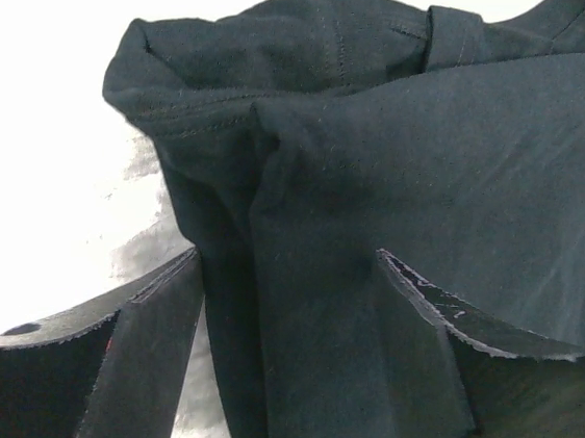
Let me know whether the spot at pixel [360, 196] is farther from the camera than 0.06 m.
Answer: Yes.
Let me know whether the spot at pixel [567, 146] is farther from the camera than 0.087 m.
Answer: Yes.
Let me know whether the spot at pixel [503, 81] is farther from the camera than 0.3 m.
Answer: No.
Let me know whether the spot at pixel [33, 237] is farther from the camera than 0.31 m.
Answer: No.
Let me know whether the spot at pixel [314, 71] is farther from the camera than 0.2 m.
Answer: No.
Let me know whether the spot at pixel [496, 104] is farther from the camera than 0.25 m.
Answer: No.
